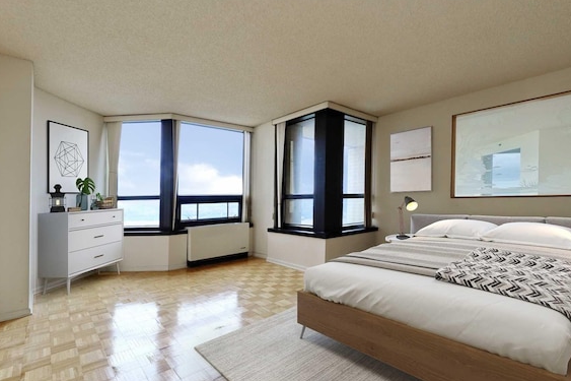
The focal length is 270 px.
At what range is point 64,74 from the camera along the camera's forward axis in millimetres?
3005

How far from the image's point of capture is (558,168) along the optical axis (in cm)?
296

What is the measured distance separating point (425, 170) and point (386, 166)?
0.65 meters

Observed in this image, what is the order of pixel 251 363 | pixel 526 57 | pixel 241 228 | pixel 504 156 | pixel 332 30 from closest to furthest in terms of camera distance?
pixel 251 363 → pixel 332 30 → pixel 526 57 → pixel 504 156 → pixel 241 228

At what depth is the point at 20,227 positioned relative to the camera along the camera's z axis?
2.62 meters

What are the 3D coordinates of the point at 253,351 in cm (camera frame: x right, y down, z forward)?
(-24, 119, 199)

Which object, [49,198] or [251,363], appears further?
[49,198]

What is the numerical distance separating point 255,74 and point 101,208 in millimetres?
3000

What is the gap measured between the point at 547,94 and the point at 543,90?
66 millimetres

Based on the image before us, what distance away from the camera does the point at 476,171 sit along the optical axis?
356cm

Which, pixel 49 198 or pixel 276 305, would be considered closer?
pixel 276 305

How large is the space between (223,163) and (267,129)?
1.04 m

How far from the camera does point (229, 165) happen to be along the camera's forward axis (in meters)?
5.20

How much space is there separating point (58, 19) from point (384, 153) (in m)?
4.28

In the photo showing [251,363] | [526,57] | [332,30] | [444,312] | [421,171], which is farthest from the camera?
[421,171]

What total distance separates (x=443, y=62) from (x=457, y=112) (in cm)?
123

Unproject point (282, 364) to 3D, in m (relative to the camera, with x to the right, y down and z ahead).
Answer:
(-0.02, 1.19, 1.83)

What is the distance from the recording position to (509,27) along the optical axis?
2.21 meters

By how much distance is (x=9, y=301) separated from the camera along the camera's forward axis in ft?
8.33

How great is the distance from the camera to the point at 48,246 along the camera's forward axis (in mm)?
3249

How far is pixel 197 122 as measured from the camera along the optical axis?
184 inches

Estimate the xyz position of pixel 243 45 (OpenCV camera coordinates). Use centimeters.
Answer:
(-38, -131, 246)

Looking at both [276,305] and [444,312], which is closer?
[444,312]
